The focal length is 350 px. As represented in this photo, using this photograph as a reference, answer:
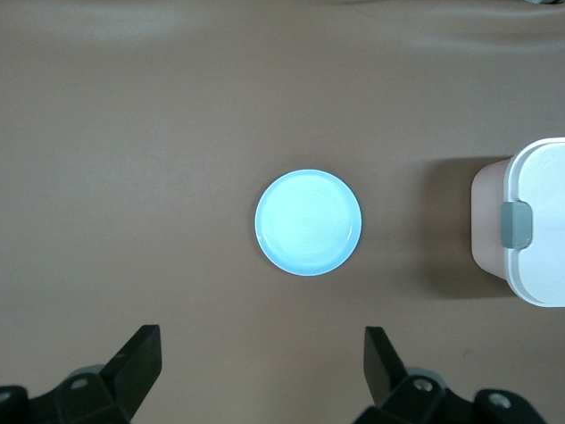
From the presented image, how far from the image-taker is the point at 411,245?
0.63 m

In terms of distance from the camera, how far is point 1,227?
24.02 inches

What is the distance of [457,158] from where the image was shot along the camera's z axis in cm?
62.5

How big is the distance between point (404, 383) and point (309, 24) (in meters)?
0.63

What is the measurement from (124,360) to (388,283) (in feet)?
1.88

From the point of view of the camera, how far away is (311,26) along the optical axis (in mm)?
610

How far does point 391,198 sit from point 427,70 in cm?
23.8

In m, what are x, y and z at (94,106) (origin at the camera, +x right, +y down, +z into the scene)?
(-0.331, -0.185, 0.606)

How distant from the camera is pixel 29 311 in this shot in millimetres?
617

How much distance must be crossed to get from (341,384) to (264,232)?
0.32 m

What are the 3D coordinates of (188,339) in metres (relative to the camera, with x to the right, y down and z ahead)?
(-0.171, 0.233, 0.627)

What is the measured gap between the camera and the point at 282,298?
628 mm

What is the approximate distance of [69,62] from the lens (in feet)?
1.97

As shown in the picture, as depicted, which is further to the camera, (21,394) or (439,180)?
(439,180)

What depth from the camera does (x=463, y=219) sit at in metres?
0.63

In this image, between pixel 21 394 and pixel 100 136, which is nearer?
pixel 21 394

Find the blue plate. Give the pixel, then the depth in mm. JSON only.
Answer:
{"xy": [308, 223], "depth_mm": 617}
